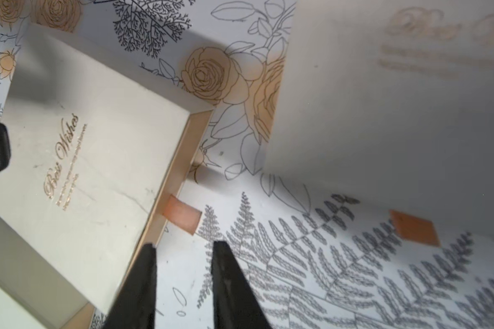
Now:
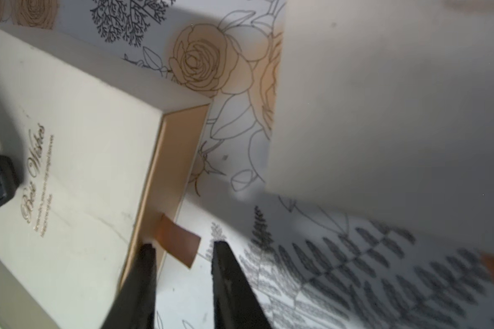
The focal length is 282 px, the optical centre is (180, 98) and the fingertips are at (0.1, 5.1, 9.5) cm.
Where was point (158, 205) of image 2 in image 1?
[170, 186]
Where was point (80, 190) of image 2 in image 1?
[107, 170]
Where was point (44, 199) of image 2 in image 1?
[70, 178]
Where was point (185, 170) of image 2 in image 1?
[189, 161]
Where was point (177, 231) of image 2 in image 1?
[182, 208]
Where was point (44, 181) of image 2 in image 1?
[71, 163]
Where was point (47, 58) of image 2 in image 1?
[90, 61]
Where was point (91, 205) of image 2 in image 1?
[119, 182]
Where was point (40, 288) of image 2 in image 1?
[60, 254]
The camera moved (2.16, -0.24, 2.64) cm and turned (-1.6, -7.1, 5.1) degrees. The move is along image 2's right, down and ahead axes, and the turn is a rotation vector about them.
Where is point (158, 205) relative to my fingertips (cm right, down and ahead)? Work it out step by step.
Match in image 1: (170, 186)
Lens distortion: small
Corrected for the turn = (170, 186) rotated by (1.6, 7.1, -5.1) degrees = (212, 177)
Disparity in x = 212 - 158 = 54 px
Pixels from centre = 212 - 180 = 32 px
Depth = (focal length * move right - pixels from centre * move ahead) / disparity = (282 * 2.16 - 32 * 2.64) / 54 = (609.12 - 84.48) / 54 = 524.64 / 54 = 9.7 cm
Right of the camera: about -0.8 cm
Down from the camera: about 3.4 cm
Offset = (right, down, depth) - fingertips = (-0.8, 3.4, 9.7) - (0.1, 5.1, 9.5) = (-0.9, -1.7, 0.2) cm
Would closing now pinch that exact spot? maybe
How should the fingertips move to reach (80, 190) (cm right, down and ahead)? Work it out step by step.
Match in image 1: (107, 170)
Lens distortion: small
Corrected for the turn = (107, 170) rotated by (1.6, 7.1, -5.1) degrees = (150, 165)
Disparity in x = 150 - 80 = 70 px
Pixels from centre = 150 - 180 = -30 px
Depth = (focal length * move right - pixels from centre * move ahead) / disparity = (282 * 2.16 - (-30) * 2.64) / 70 = (609.12 - (-79.2)) / 70 = 688.32 / 70 = 9.8 cm
Right of the camera: about -3.5 cm
Down from the camera: about 3.0 cm
Offset = (right, down, depth) - fingertips = (-3.5, 3.0, 9.8) - (0.1, 5.1, 9.5) = (-3.6, -2.1, 0.3) cm
Would closing now pinch that exact spot? maybe
